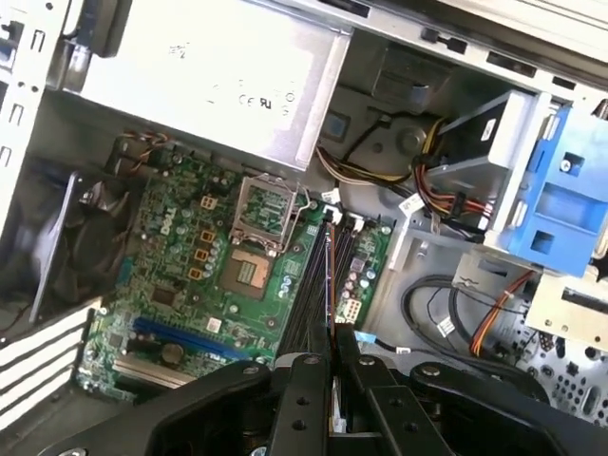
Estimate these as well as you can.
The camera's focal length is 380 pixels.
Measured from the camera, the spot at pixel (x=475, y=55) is 19.3 cm away.
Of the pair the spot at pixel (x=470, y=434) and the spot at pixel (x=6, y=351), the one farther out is the spot at pixel (x=6, y=351).
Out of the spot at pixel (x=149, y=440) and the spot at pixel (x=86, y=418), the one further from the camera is the spot at pixel (x=86, y=418).
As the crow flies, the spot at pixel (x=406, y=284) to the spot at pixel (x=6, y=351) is 32.5 cm.
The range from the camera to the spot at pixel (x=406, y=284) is 37.0 cm.
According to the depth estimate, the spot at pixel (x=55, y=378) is 33.0 cm from the camera.
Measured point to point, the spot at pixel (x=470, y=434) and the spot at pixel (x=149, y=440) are 7.7 cm apart.
